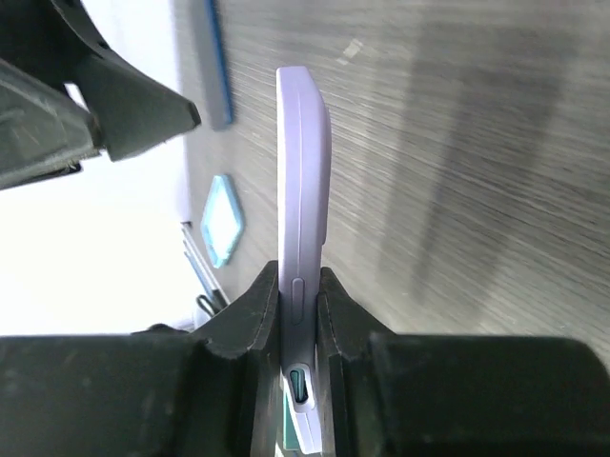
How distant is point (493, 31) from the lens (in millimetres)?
143

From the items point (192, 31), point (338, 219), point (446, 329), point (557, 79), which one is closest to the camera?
point (557, 79)

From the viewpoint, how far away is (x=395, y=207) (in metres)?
0.212

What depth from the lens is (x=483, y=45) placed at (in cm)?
14.7

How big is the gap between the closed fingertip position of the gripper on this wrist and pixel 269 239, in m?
0.238

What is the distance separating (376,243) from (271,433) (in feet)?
0.520

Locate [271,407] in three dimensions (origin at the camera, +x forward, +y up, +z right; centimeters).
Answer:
(8.8, -4.3, -0.8)

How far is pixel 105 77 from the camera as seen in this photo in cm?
20.3

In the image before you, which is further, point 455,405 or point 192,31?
point 192,31

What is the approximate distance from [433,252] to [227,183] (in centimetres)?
31.2

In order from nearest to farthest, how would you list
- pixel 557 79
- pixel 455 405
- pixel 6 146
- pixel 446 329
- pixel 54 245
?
pixel 455 405, pixel 557 79, pixel 6 146, pixel 446 329, pixel 54 245

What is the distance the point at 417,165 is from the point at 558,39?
0.078m

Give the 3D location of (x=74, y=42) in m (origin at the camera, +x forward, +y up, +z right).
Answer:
(0.202, 0.102, -0.127)

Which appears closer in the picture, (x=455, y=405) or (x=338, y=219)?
(x=455, y=405)

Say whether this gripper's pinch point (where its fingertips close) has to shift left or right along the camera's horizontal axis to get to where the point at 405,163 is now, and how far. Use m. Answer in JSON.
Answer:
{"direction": "right", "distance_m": 0.055}

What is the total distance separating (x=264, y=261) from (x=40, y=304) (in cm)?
54.8

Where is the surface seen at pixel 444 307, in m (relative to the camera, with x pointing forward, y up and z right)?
(0.195, -0.042, 0.072)

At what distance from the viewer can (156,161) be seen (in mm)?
681

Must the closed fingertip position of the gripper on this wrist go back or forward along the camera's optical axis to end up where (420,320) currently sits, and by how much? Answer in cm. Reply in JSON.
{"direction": "forward", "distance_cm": 6.3}

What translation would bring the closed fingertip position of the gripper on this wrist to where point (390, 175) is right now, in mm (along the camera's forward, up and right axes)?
(61, 47, 50)

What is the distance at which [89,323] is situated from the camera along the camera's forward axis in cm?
76.6

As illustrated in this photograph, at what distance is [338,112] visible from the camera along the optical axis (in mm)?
239

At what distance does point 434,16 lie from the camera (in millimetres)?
164

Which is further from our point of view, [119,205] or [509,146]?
[119,205]

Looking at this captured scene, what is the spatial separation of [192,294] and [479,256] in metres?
0.788

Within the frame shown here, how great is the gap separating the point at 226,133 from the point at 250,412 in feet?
1.331

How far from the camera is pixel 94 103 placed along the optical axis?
0.696 ft
